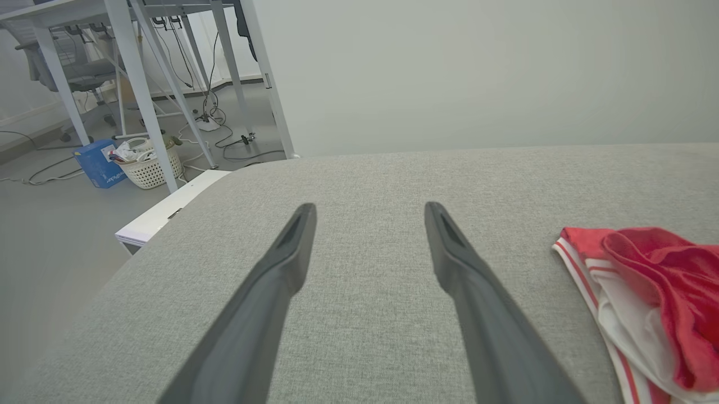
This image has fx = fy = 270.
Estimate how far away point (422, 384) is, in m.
0.17
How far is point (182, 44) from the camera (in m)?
2.18
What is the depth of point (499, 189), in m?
0.31
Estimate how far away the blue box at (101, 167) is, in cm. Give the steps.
Actual size ≈ 22.8 cm
Edge pixels: (91, 143), (109, 186)
Apparent size = √((109 − 91)² + (186 − 143)²) = 47 px
Depth = focal length × actual size / apparent size = 270 × 22.8 / 47 = 131.0 cm
